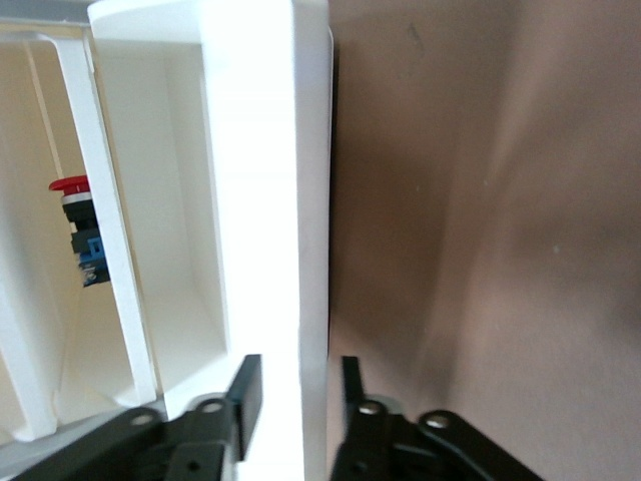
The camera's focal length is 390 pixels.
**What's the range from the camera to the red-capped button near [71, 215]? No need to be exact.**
The distance between the lens and the red-capped button near [71, 215] is 269 mm.

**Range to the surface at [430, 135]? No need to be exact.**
The surface at [430, 135] has a depth from the camera of 199 mm.

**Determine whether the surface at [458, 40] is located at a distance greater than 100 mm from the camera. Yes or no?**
yes

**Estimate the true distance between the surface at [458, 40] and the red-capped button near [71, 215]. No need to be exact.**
From the surface at [458, 40] to the red-capped button near [71, 215] it is 265 mm.

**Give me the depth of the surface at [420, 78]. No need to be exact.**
The camera sees the surface at [420, 78] at a depth of 198 mm.

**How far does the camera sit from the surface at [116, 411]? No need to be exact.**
The depth at the surface at [116, 411] is 278 mm.

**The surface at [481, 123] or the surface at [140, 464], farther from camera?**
Of the surface at [481, 123] and the surface at [140, 464], the one farther from the camera is the surface at [481, 123].

